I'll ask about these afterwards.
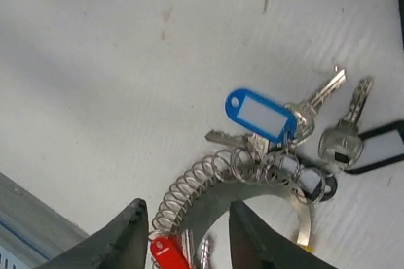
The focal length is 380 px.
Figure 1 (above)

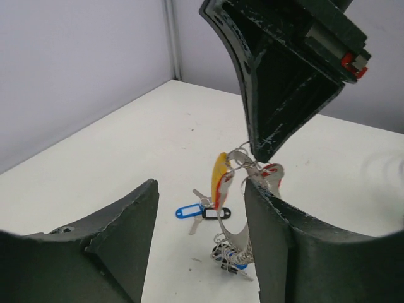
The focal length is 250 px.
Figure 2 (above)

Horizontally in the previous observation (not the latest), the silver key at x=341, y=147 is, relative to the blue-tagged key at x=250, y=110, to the right.
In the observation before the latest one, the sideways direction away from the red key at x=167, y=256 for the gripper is right.
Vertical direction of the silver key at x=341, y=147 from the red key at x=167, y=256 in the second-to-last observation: up
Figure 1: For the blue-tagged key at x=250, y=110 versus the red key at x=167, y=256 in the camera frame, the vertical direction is up.
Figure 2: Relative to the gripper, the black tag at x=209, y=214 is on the right.
